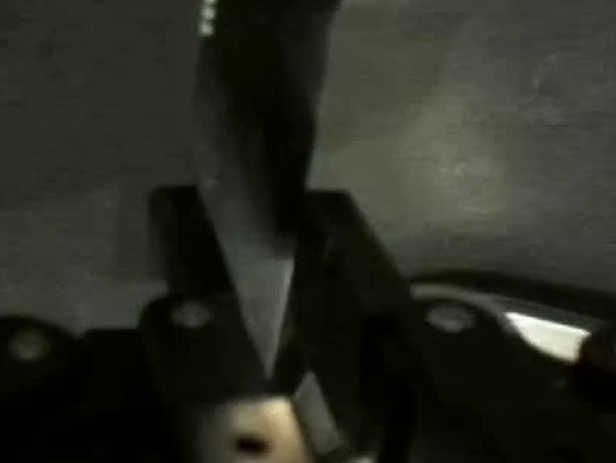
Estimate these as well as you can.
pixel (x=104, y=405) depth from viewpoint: 11.8 cm
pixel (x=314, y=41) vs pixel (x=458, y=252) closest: pixel (x=314, y=41)
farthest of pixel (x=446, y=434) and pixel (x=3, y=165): pixel (x=3, y=165)
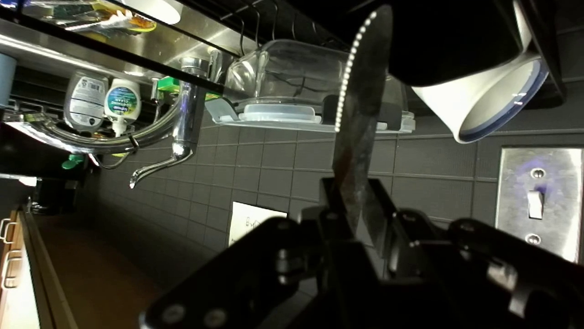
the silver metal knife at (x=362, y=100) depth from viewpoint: 13.6 cm
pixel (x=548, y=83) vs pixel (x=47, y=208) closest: pixel (x=548, y=83)
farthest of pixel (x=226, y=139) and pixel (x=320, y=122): pixel (x=226, y=139)
